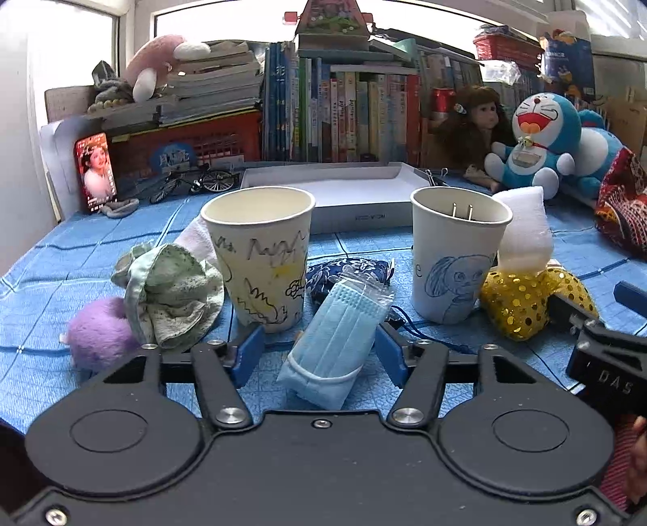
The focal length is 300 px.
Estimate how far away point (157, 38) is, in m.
0.45
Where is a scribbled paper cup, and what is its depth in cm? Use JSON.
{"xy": [261, 259], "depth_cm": 18.2}
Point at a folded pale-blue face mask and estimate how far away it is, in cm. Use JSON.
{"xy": [338, 338], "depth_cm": 17.2}
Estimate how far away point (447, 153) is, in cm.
62.4
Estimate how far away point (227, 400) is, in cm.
6.5
